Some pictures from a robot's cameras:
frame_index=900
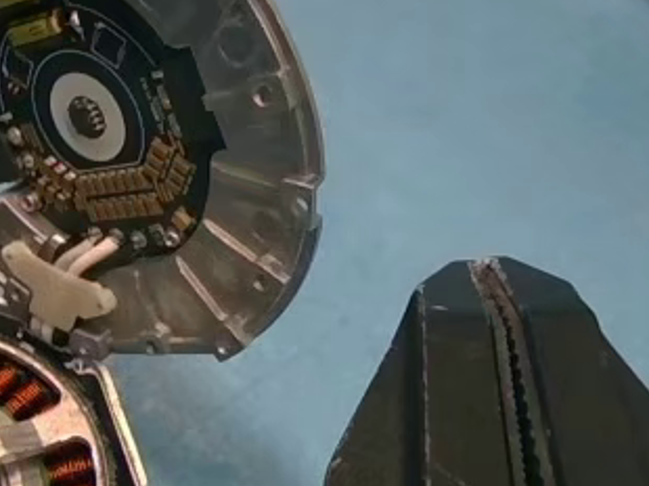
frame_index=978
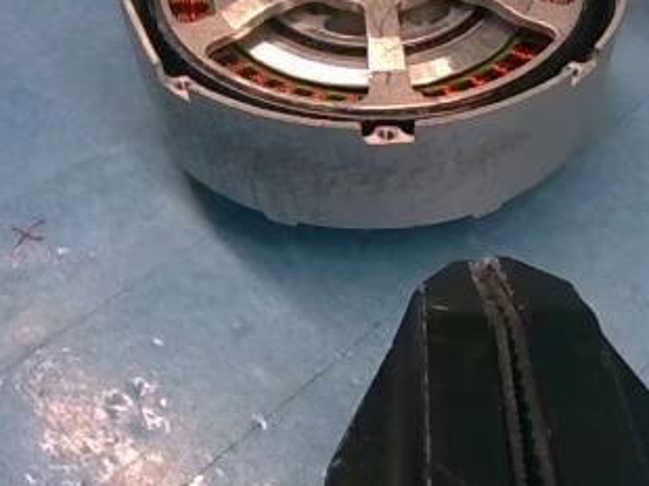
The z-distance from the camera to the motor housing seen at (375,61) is 0.141 meters.
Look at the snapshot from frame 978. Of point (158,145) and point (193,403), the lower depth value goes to point (193,403).
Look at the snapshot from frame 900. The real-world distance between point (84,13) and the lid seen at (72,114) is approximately 0.020 meters.
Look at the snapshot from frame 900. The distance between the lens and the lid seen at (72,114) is 0.149 meters.
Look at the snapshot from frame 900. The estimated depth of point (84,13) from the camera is 0.138 meters.
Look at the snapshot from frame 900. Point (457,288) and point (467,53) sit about 0.295 meters from each other.
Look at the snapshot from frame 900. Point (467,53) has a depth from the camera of 0.363 meters.
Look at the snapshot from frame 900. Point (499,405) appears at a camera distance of 0.071 meters.
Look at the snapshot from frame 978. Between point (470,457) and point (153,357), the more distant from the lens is point (153,357).
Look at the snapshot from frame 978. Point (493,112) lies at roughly 0.128 meters from the camera.
